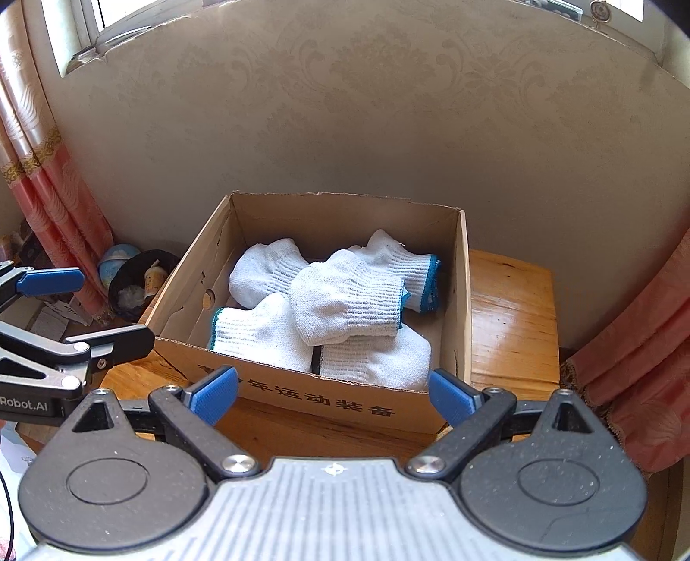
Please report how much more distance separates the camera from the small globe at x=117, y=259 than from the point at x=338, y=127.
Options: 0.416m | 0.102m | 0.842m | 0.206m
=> 0.416m
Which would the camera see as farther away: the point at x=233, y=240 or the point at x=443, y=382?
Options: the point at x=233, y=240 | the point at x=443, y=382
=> the point at x=233, y=240
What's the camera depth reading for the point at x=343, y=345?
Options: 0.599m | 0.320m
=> 0.320m
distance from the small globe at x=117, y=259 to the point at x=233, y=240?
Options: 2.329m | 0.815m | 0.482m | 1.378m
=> 0.815m
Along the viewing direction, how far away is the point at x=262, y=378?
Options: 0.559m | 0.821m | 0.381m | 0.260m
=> 0.260m
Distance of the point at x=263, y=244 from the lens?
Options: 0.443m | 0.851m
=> 0.443m
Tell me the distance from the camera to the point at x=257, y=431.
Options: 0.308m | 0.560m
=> 0.308m
